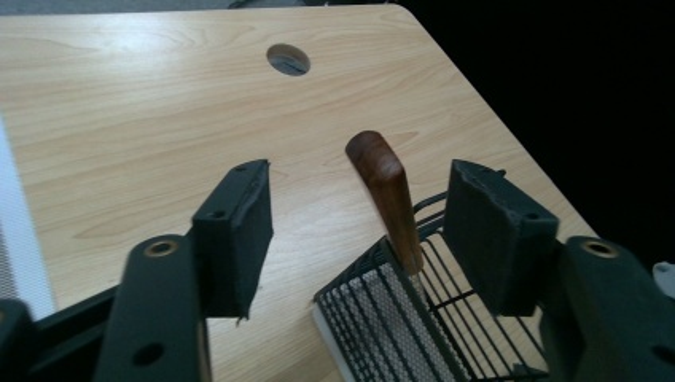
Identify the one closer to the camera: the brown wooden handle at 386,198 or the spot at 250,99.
the brown wooden handle at 386,198
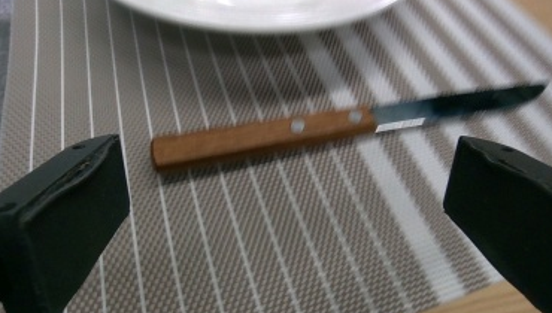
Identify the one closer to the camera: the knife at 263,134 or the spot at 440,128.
the knife at 263,134
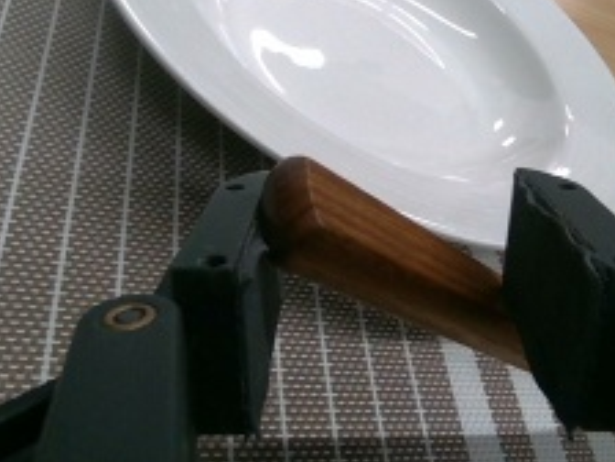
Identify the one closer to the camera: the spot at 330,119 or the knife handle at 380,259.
the knife handle at 380,259
